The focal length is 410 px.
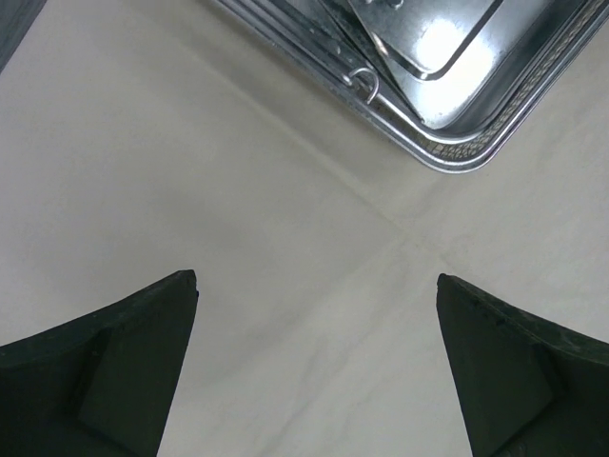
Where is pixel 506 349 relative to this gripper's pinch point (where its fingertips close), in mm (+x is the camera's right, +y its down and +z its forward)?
(42, 9, -58)

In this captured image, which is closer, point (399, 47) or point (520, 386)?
point (520, 386)

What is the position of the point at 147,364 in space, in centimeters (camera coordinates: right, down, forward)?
(-4.1, 3.5, 10.9)

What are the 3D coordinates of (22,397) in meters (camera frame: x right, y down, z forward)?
(-0.043, 0.026, 0.064)

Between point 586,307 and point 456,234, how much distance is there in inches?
4.29

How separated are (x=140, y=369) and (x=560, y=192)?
27.2 cm

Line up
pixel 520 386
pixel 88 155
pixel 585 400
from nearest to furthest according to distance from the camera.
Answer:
pixel 585 400
pixel 520 386
pixel 88 155

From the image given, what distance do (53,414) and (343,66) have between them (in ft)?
0.590

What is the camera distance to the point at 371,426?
0.302 metres

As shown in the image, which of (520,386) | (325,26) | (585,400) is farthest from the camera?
(325,26)

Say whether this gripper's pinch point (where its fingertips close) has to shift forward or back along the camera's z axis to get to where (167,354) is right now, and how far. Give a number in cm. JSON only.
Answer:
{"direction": "back", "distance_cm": 2.7}

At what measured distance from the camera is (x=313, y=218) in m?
0.275

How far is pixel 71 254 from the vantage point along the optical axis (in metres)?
0.288

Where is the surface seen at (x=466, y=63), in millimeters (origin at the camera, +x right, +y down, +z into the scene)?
(101, -103, 251)

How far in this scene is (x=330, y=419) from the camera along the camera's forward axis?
30.2 cm

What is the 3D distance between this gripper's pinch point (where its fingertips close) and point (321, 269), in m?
0.133

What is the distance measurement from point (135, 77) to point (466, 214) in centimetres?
23.2

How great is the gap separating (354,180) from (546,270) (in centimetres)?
14.7

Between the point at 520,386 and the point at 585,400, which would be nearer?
the point at 585,400

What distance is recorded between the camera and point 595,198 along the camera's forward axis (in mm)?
264

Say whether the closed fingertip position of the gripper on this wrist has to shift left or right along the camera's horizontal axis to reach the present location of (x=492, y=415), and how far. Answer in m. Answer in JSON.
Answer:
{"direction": "right", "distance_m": 0.043}

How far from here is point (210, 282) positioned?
0.287 metres

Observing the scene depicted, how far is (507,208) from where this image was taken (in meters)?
0.267

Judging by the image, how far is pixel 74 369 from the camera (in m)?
0.077

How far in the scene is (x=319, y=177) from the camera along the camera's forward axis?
10.63 inches

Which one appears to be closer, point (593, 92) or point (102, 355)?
point (102, 355)

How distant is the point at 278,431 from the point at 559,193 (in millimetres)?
261
